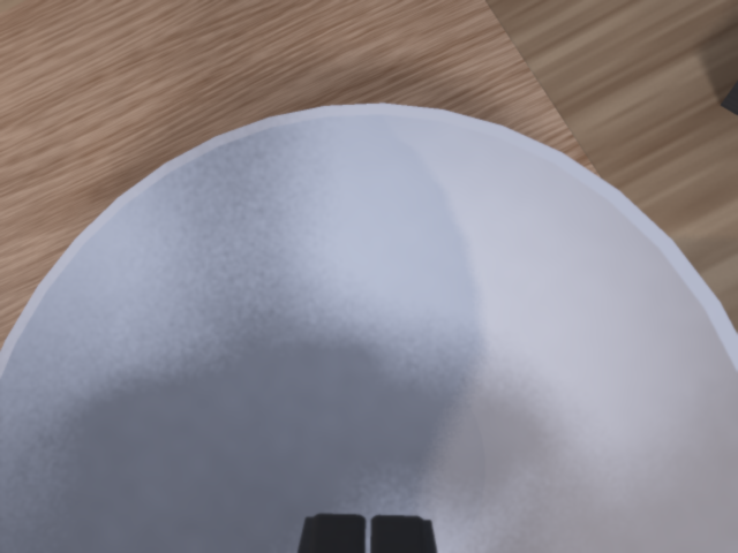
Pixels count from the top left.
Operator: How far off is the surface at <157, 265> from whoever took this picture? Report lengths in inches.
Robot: around 5.7 inches
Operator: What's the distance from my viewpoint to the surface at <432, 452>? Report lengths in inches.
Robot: around 5.7 inches
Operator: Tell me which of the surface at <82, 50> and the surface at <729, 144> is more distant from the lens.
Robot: the surface at <82, 50>
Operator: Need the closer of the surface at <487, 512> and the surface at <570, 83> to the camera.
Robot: the surface at <487, 512>
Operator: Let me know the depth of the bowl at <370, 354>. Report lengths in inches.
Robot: around 6.1 inches
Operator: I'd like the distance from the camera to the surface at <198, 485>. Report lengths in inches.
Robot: around 5.9 inches
